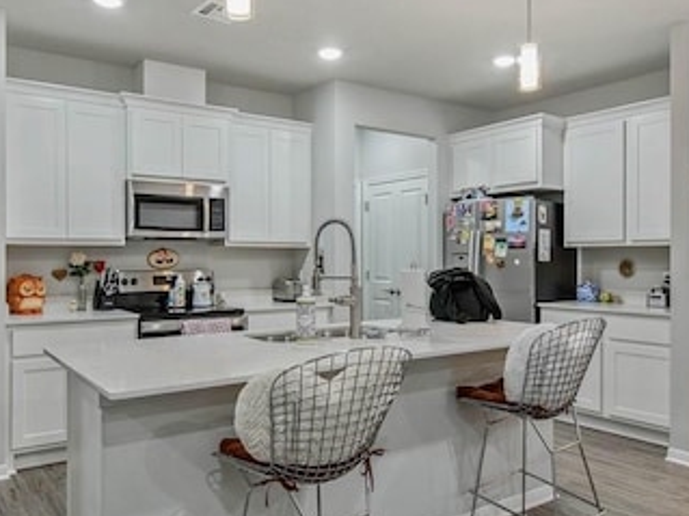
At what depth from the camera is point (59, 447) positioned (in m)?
4.04

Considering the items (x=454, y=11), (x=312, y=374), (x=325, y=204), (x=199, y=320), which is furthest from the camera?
(x=325, y=204)

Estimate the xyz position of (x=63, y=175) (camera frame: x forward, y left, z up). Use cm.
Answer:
(432, 186, 54)

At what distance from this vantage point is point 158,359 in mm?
2379

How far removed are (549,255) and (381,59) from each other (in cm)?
204

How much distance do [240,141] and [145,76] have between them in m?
0.85

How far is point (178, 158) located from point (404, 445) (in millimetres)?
2881

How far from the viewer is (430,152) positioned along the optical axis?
6.08 m

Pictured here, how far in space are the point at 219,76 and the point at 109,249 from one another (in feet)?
5.36

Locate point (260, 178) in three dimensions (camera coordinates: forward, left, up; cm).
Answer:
(524, 68, 64)

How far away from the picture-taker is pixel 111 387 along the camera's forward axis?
6.25 ft

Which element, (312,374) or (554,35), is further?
(554,35)

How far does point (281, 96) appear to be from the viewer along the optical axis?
19.1ft

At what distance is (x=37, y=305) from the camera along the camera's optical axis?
413cm

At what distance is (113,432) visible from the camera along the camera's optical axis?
2.07m

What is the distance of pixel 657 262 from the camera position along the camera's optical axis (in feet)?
16.2

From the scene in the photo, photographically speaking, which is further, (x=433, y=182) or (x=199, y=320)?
(x=433, y=182)

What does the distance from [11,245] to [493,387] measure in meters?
3.27

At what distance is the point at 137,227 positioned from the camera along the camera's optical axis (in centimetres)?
459

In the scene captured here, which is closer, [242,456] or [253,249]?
[242,456]

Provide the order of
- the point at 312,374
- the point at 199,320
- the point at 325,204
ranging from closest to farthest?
the point at 312,374
the point at 199,320
the point at 325,204

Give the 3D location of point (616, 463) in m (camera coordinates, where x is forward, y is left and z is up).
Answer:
(4.03, -1.70, -1.28)

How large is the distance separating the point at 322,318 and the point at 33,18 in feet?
9.32
